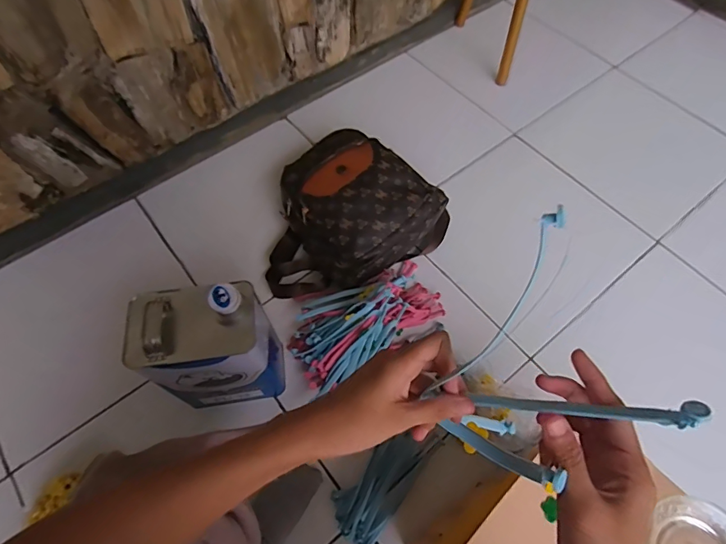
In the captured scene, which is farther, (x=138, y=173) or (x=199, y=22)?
(x=138, y=173)

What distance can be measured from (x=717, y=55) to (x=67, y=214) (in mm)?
1606

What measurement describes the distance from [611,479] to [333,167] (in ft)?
2.159

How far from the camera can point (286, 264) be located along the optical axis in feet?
2.834

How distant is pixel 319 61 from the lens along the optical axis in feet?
3.415

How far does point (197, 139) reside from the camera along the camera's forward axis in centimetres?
97.0

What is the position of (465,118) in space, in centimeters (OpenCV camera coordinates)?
(26.6, -40.0, 114.5)

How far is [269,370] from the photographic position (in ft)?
2.480

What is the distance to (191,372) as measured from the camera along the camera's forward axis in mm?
587

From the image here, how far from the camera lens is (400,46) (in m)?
1.151

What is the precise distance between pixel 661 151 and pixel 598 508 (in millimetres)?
1158

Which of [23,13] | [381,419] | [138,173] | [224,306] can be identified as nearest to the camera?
[381,419]

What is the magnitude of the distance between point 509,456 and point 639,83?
45.84 inches

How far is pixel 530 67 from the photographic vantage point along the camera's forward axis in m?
1.168

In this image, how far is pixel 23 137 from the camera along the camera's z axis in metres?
0.761

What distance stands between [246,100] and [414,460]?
81.8cm

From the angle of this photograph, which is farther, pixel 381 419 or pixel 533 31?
pixel 533 31

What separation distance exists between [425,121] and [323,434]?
100.1 centimetres

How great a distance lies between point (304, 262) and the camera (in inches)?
34.10

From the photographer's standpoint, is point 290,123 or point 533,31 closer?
point 290,123

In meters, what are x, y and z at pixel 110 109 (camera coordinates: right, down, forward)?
(-0.457, -0.296, 0.798)

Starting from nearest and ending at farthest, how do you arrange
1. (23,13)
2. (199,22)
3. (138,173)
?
(23,13)
(199,22)
(138,173)

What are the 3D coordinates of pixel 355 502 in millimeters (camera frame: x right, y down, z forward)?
(-12, 350, 666)
